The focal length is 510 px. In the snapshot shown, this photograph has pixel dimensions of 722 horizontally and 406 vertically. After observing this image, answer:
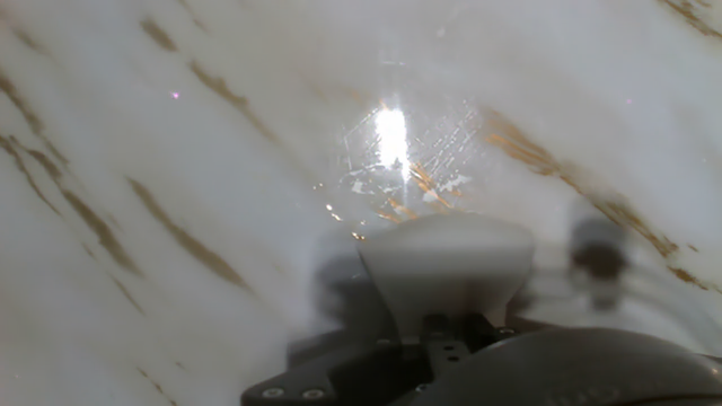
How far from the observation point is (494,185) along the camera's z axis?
8.96 inches

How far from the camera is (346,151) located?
0.23 metres

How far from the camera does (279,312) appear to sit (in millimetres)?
228

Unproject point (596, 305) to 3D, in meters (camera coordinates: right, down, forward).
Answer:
(0.101, 0.044, 0.227)

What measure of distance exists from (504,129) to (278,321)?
0.13 m

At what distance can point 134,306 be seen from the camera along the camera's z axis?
0.23 meters

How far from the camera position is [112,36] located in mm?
228

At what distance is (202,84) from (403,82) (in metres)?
0.09

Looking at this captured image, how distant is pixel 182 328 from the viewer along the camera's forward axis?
22.8cm

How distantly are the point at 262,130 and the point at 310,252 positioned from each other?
0.06 meters

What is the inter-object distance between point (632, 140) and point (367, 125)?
0.12 m

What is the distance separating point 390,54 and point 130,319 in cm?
16.5

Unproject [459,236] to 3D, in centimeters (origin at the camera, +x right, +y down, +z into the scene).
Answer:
(3.8, 1.3, 20.9)

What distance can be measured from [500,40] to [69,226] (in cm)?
20.9

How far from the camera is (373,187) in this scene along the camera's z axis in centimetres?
22.8

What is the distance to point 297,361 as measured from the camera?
228 millimetres

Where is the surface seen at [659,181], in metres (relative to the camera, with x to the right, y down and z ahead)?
(0.129, -0.011, 0.227)

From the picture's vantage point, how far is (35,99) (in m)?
0.23
